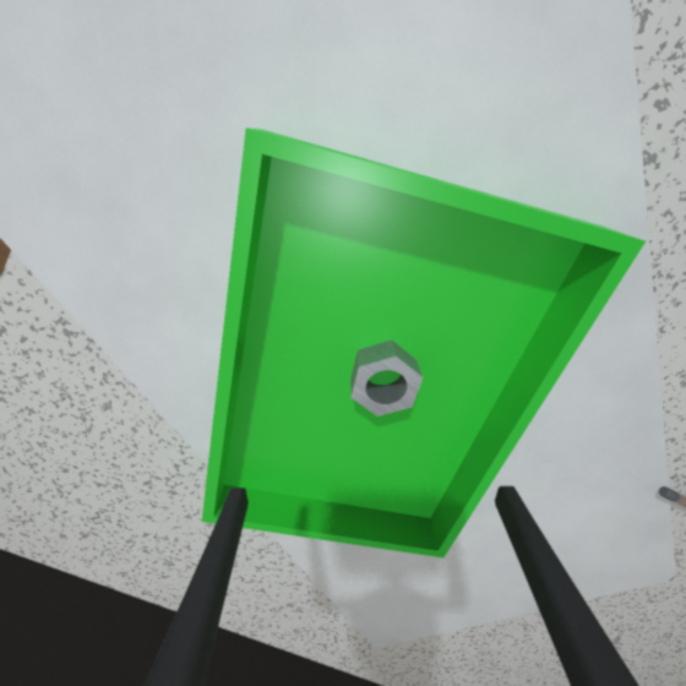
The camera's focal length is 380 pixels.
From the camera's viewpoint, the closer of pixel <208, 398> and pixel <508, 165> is pixel <508, 165>.
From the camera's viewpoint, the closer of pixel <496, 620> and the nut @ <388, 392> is the nut @ <388, 392>.
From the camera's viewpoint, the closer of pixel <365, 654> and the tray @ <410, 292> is the tray @ <410, 292>.
